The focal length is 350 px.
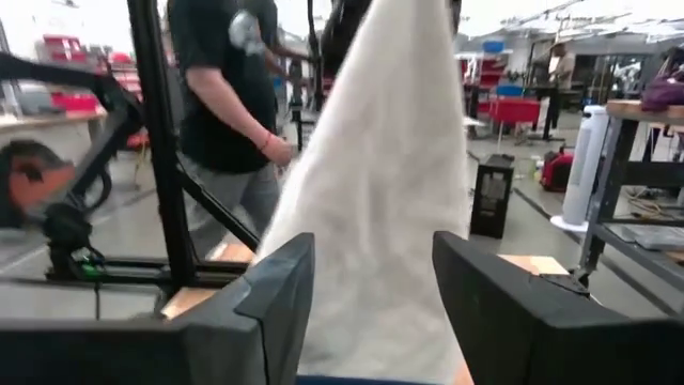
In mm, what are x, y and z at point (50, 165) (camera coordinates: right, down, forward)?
(-2214, -187, 2600)

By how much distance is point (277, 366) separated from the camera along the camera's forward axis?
0.232ft

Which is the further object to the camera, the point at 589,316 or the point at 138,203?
the point at 138,203

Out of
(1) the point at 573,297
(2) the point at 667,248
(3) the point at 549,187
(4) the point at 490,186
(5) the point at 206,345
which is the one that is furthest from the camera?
(3) the point at 549,187

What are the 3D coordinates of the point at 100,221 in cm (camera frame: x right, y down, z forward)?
(-193.2, 25.9, 275.0)

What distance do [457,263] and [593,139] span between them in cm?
297.5

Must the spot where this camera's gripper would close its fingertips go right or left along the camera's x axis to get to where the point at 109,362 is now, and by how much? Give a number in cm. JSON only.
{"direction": "left", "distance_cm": 3.3}

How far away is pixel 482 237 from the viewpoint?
2510 mm

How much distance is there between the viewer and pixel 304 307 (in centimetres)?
9.3

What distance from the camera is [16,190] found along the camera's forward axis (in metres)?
2.43

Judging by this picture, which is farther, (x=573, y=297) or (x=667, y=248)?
(x=667, y=248)

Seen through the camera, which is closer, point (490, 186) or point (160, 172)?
point (160, 172)

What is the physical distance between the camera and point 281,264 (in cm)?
7.9

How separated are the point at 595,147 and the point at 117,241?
3.50 metres

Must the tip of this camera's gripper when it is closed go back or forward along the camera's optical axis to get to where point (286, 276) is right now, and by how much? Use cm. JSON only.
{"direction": "back", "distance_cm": 3.5}

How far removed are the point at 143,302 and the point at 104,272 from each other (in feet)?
0.35

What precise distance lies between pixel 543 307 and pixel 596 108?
2.98m

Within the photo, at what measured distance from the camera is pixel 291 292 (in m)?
0.08

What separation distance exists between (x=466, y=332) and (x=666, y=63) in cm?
186.3

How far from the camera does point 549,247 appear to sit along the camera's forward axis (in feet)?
7.67

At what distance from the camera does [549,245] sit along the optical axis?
2.37 meters

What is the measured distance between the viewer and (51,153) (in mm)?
2643

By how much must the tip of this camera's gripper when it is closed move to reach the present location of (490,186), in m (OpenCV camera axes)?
(1.080, -0.042, 2.402)

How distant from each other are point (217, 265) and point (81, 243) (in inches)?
11.12

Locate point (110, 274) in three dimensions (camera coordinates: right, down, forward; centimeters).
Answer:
(-47.1, 17.3, 69.9)

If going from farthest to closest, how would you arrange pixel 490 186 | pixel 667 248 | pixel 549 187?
1. pixel 549 187
2. pixel 490 186
3. pixel 667 248

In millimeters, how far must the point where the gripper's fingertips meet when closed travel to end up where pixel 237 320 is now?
60
